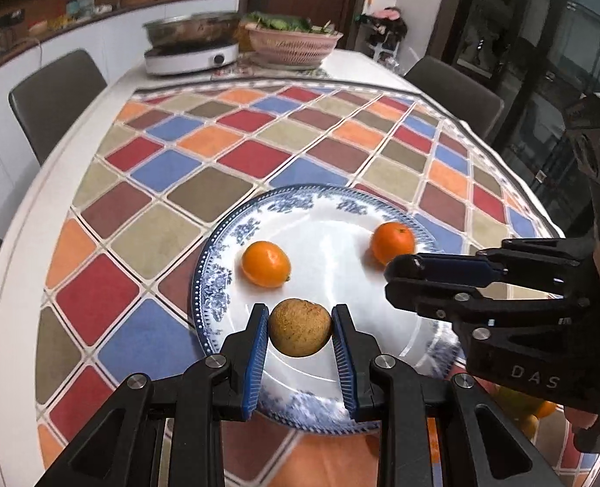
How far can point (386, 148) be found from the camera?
1.185 feet

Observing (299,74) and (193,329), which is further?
(299,74)

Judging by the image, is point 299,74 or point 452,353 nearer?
point 452,353

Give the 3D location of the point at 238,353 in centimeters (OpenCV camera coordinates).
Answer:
(-2.1, 3.8, 8.5)

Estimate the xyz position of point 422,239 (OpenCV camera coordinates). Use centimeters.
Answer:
(11.7, -0.4, 23.7)

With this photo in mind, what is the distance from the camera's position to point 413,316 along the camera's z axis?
197 millimetres

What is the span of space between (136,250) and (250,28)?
0.581 meters

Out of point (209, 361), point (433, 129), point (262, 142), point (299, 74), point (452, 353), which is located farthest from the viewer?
point (299, 74)

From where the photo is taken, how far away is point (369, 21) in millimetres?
1447

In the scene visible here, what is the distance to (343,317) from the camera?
0.351ft

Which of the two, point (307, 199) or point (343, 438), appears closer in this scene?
point (343, 438)

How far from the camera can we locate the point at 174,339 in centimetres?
16.6

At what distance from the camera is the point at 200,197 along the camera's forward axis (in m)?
0.253

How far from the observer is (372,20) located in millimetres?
1427

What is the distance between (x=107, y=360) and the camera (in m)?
0.144

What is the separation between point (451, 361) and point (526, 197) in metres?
0.427

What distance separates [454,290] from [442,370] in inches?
3.63

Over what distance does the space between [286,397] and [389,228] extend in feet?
0.496

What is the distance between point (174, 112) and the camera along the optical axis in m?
0.369

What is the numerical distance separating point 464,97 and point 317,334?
791mm

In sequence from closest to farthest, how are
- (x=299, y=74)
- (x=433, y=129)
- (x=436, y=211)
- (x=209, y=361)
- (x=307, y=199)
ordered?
(x=209, y=361)
(x=307, y=199)
(x=436, y=211)
(x=433, y=129)
(x=299, y=74)

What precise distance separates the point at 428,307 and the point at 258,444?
130 millimetres

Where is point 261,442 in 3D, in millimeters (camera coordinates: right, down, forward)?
(-24, 124, 132)
